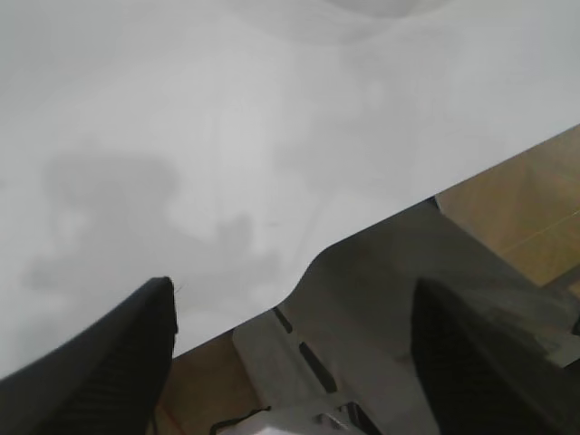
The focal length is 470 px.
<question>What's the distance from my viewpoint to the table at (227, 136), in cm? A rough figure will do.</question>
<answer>35</answer>
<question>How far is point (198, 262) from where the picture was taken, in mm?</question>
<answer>347</answer>
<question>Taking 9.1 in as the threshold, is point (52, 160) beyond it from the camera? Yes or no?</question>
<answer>yes</answer>
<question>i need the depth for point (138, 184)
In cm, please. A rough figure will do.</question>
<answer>33</answer>
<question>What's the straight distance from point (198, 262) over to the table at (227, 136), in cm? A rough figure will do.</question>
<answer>10</answer>
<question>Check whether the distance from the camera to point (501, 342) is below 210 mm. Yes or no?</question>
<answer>yes</answer>
